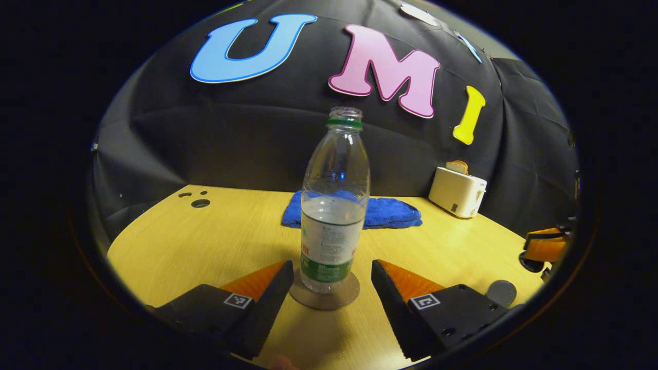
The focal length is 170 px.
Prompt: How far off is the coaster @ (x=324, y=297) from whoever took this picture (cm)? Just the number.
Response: 16.4

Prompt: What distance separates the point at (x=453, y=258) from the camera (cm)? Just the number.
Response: 23.7

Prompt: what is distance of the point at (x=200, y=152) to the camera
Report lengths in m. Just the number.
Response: 0.369

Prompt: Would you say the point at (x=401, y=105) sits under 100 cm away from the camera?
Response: Yep

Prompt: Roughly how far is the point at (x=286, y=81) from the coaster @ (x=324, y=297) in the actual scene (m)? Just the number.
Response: 0.510

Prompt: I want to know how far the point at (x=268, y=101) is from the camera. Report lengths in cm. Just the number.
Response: 35.1

